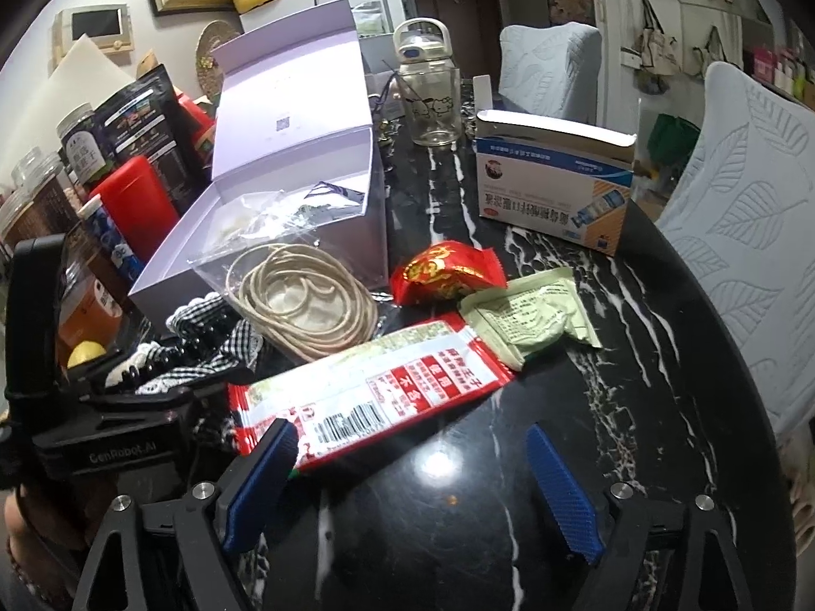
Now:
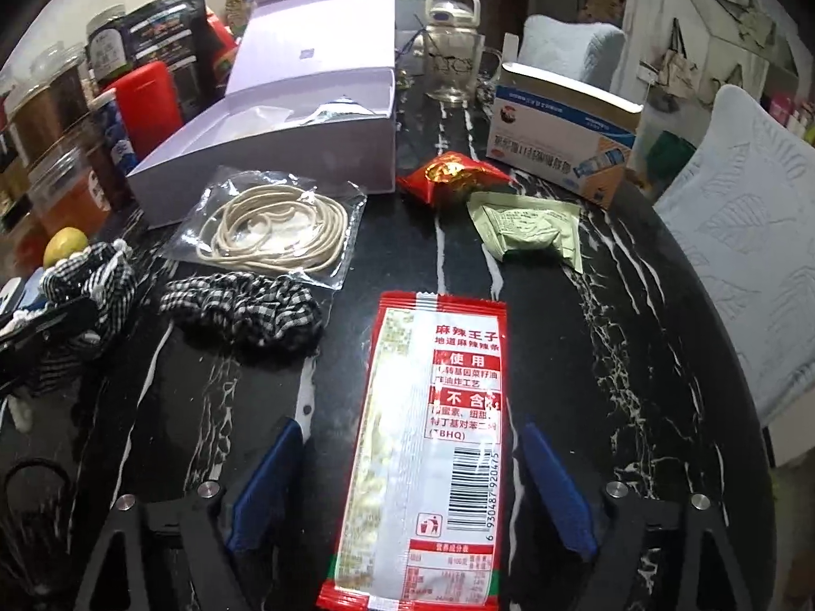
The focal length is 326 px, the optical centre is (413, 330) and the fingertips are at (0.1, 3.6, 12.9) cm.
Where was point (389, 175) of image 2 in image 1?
[382, 266]
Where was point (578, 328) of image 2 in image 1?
[582, 423]
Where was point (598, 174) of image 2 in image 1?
[599, 221]
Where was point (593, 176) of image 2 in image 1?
[594, 223]
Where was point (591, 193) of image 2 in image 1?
[594, 241]
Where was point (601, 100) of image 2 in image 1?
[589, 138]
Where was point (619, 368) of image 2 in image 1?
[626, 458]
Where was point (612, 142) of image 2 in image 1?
[608, 183]
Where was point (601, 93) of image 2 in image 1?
[588, 129]
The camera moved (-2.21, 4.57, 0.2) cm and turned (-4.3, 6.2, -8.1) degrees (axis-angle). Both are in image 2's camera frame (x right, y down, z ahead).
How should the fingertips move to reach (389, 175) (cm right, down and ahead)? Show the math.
Same point in image 1: (382, 266)
Lens distortion: too large to triangulate
Estimated depth ~ 20.5 cm
Right of the camera ~ -1.6 cm
Down from the camera ~ -10.6 cm
Offset = (right, down, depth) - fingertips = (-1.6, -10.6, 20.5) - (0.1, 3.6, 12.9) = (-1.7, -14.2, 7.6) cm
Between the fingers? no
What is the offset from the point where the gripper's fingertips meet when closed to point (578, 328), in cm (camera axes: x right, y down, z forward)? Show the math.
Same point in image 1: (582, 423)
Lens distortion: too large to triangulate
Estimated depth ~ 15.0 cm
Right of the camera ~ 8.4 cm
Down from the camera ~ -0.1 cm
Offset = (right, down, depth) - fingertips = (8.4, -0.1, 15.0) - (0.1, 3.6, 12.9) = (8.3, -3.7, 2.1) cm
Between the fingers? no
